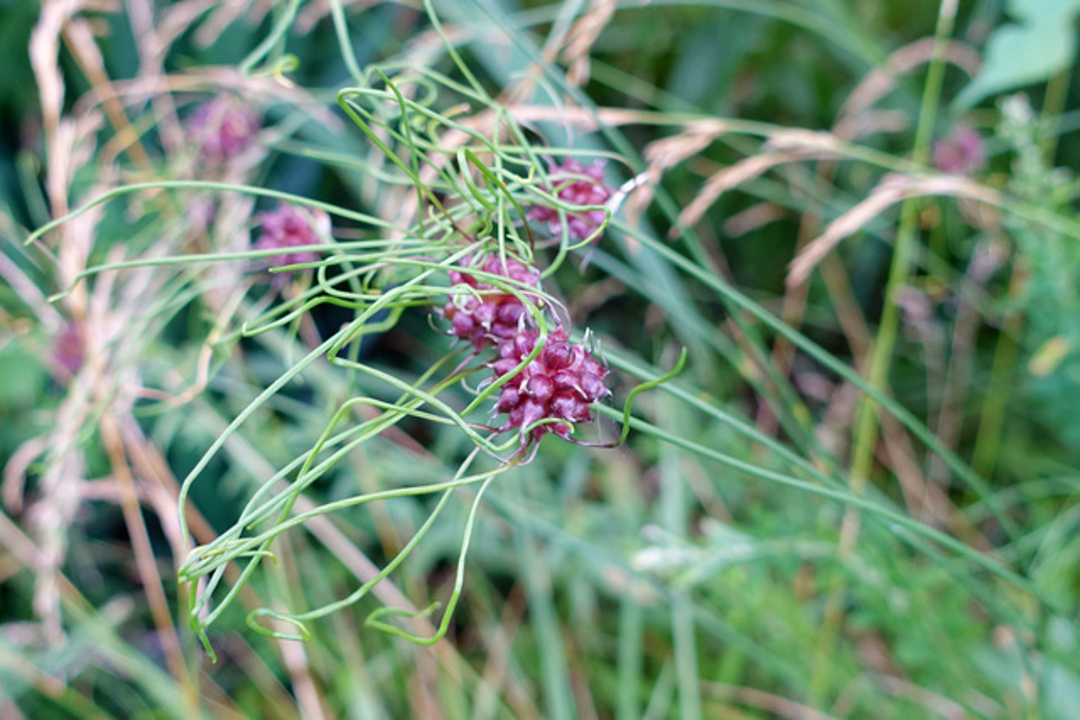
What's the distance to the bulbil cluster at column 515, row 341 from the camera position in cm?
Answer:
24.6 cm or so.
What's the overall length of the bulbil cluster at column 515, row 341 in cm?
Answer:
About 3.5 cm.
